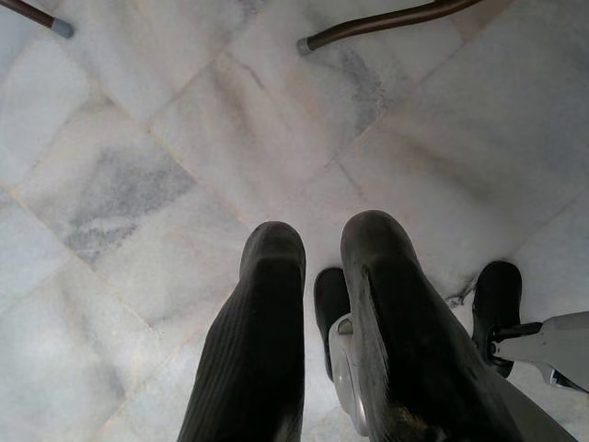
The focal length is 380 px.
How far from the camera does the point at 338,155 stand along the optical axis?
654 millimetres

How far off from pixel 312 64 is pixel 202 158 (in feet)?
0.823

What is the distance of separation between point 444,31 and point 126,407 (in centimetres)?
85.1

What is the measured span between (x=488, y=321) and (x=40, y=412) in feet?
2.541

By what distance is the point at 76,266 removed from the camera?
671mm

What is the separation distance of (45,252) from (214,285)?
1.027ft

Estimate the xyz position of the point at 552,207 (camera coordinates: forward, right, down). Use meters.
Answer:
(0.632, 0.431, -0.018)

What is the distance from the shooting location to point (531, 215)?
63.4 centimetres

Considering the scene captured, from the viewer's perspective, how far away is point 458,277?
64.0 centimetres

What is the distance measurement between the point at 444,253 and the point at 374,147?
0.711 ft

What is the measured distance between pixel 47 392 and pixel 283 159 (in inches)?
23.10

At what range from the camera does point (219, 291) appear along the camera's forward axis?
25.69 inches

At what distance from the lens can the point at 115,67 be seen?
0.677 meters

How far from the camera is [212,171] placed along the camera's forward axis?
2.166 feet

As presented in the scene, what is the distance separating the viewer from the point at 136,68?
67.4 centimetres

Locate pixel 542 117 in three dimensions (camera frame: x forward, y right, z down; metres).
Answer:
(0.637, 0.417, -0.170)

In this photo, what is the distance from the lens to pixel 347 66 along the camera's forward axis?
0.657 m

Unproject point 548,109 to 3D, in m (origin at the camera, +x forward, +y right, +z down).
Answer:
(0.637, 0.426, -0.184)
